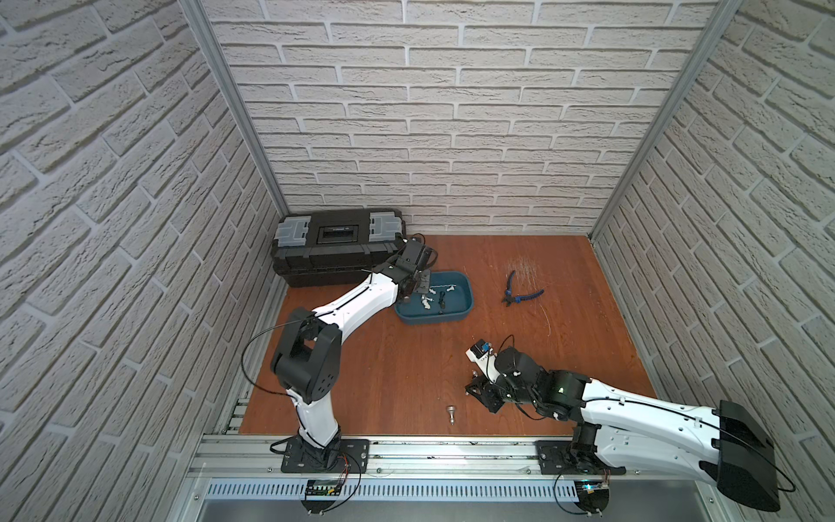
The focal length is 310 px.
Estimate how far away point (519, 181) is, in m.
1.091
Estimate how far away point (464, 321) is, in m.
0.996
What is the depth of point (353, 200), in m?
1.155
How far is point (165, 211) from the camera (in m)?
0.649
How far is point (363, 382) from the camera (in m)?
0.875
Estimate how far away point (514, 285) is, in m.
1.082
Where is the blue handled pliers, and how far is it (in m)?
(509, 299), 1.032 m
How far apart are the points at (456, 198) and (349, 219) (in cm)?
39.3
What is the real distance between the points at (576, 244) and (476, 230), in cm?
38.5
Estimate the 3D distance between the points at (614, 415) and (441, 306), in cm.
58.0
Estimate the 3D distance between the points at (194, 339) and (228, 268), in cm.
20.5
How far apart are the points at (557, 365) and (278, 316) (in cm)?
86.8
